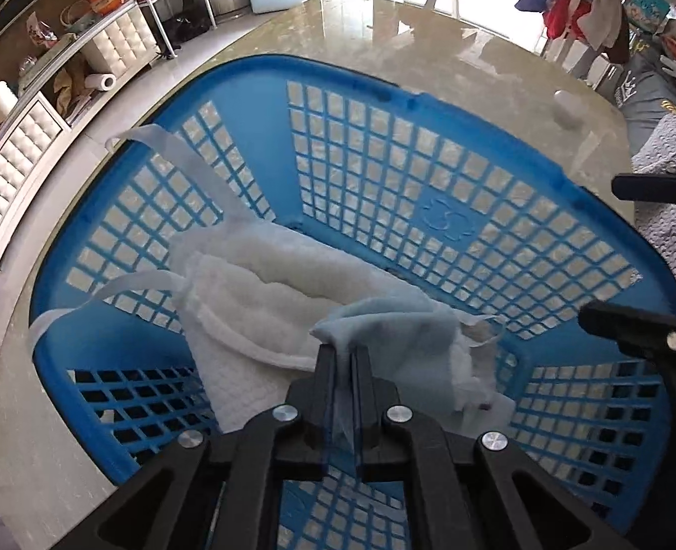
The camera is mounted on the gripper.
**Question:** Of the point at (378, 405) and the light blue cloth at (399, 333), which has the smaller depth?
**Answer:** the point at (378, 405)

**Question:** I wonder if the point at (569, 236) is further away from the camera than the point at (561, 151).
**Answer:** no

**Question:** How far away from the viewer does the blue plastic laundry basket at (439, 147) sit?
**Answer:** 113 mm

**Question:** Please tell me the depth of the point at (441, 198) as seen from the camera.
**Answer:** 138 mm

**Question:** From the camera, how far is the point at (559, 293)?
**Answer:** 128 mm

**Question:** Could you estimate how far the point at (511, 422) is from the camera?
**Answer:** 171 mm

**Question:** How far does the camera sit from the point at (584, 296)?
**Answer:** 114 mm

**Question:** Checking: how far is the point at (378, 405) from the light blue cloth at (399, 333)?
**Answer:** 50 mm

